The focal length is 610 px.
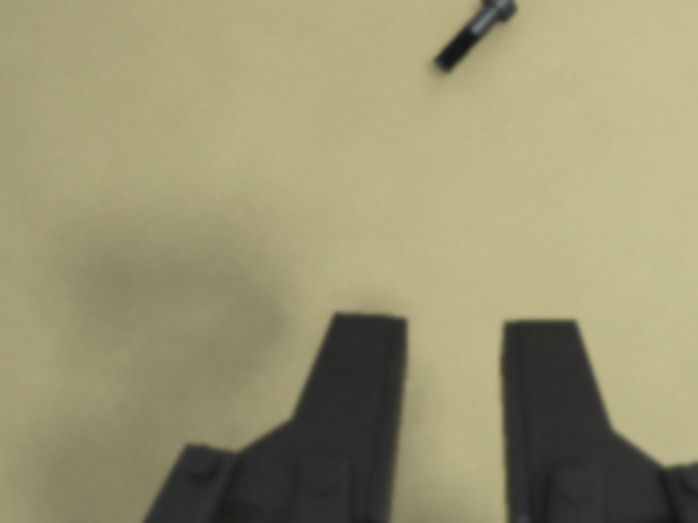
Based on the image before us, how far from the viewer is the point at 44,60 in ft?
0.90

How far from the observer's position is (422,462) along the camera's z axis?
0.19m

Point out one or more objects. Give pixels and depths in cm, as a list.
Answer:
- bolt (479, 28): 18.9 cm

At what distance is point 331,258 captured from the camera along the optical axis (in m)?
0.21

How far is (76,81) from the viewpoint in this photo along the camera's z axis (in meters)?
0.26

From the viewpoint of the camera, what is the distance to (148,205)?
0.24 metres

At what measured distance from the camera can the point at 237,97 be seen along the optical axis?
22.8 centimetres

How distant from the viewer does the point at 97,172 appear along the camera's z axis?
24.8 cm

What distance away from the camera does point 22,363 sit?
0.25m
